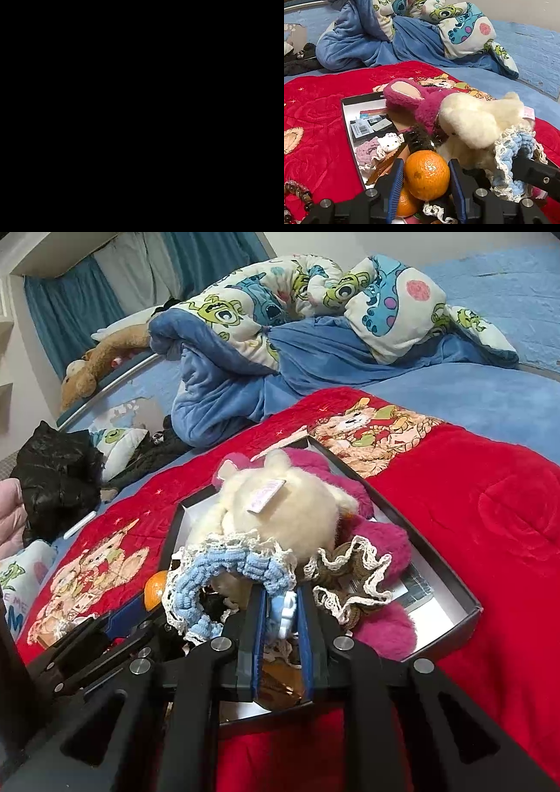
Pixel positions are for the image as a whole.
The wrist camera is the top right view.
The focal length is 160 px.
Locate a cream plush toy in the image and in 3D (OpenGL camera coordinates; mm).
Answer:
(473, 122), at (42, -8, -124)

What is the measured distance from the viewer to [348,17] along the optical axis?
60.0cm

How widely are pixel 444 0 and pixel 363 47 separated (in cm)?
72.5

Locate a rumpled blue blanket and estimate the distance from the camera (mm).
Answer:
(379, 35), 726 mm

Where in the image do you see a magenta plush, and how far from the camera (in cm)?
[417, 99], 23.0 cm

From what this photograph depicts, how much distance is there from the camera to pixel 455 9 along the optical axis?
0.834 meters

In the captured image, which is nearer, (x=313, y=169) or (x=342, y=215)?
(x=342, y=215)

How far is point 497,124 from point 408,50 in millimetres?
753

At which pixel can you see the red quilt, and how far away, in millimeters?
[305,105], 326 millimeters

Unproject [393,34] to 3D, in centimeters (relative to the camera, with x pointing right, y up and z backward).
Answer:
(-15.5, 42.1, -76.5)

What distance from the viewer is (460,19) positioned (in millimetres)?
803

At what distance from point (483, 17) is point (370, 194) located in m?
1.038

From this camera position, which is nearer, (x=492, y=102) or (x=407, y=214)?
(x=407, y=214)

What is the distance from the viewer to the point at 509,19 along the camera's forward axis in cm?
83.9

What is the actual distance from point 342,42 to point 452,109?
71.1 centimetres

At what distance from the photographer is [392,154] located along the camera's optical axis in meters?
0.148

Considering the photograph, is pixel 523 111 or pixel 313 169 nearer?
pixel 523 111

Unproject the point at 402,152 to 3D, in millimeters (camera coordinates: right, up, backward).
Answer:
(-19, -40, -149)

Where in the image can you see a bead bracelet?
[289,197]

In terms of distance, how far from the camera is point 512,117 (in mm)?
121

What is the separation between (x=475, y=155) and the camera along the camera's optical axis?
0.126 meters

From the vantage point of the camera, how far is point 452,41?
2.669 feet

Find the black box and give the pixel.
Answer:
(348, 120)
